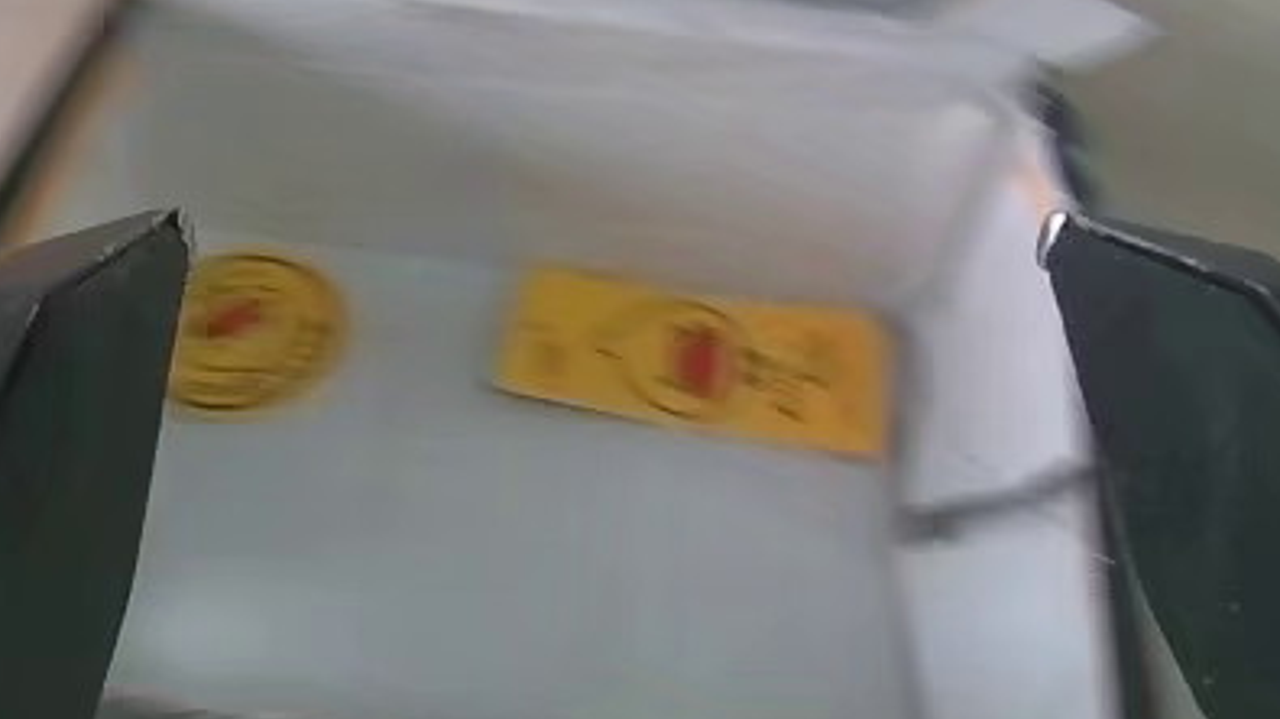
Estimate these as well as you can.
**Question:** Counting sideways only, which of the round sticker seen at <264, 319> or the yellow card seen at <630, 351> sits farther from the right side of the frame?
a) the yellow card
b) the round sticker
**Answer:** b

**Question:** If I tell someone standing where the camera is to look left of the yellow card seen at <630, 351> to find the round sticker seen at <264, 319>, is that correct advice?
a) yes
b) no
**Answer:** a

